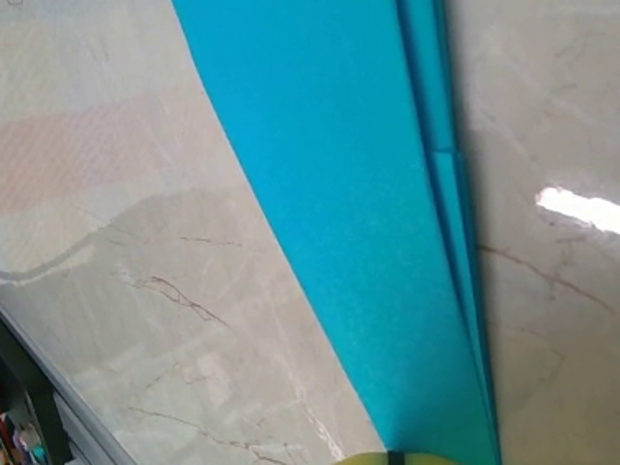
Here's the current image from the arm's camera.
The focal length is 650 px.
Estimate the distance between the camera and the paper plane at column 315, row 96.
=> About 7.8 centimetres
Find the distance between the spot at pixel column 173, row 381 and the camera.
=> About 16.7 centimetres
How far from the camera would you say the spot at pixel column 315, row 94 is?
=> About 7.8 centimetres
Find the real distance, not the image one, between the paper plane at column 315, row 96 and the spot at pixel column 173, row 381.
=> About 11.0 centimetres
Of the spot at pixel column 75, row 414 and the spot at pixel column 432, row 350, which sits deeper in the scene?
=> The spot at pixel column 75, row 414
For the spot at pixel column 98, row 457 and the spot at pixel column 513, row 149, whose distance to the camera is larger?
=> The spot at pixel column 98, row 457
